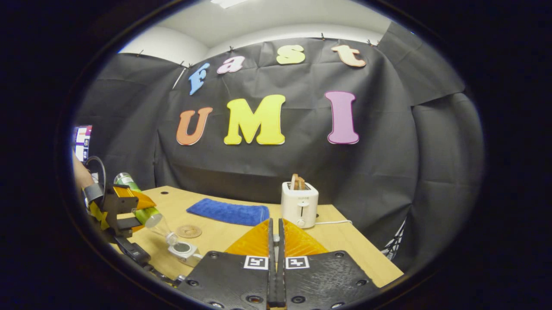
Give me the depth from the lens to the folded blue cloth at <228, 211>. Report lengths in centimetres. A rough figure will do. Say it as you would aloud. fifty-five centimetres
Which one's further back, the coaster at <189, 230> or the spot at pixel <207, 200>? the spot at pixel <207, 200>
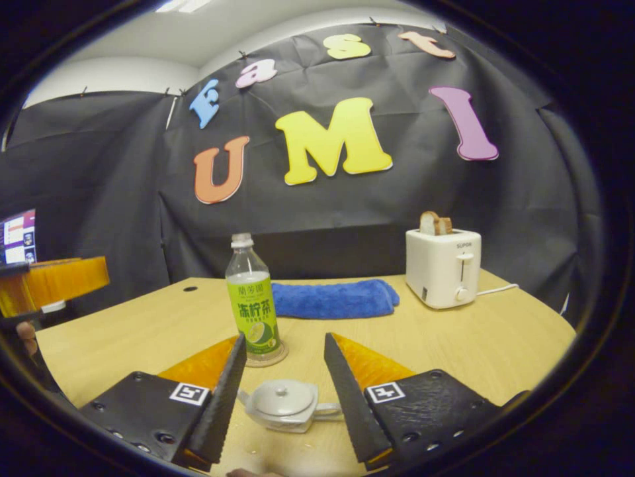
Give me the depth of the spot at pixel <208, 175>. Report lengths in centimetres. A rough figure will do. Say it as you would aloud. seventy-eight centimetres
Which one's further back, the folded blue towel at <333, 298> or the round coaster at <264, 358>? the folded blue towel
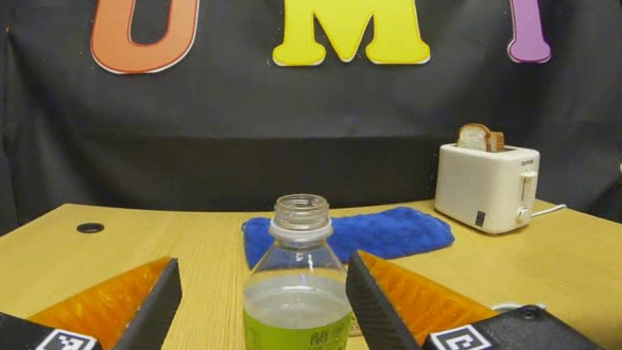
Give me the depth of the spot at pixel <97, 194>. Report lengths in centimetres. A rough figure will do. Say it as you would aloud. fifty-nine centimetres
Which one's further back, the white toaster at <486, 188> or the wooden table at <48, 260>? the white toaster
